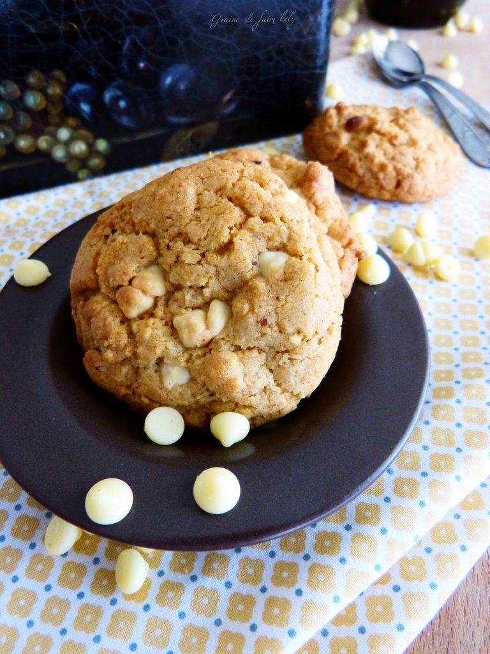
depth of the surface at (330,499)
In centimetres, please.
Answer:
19.1 cm.
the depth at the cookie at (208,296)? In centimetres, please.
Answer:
20.7 cm.
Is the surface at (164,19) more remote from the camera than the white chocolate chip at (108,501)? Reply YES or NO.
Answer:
YES.
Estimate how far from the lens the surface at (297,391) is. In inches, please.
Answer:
8.2 in.
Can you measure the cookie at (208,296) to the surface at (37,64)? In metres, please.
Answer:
0.116 m.
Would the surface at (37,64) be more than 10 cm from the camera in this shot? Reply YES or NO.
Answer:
YES.
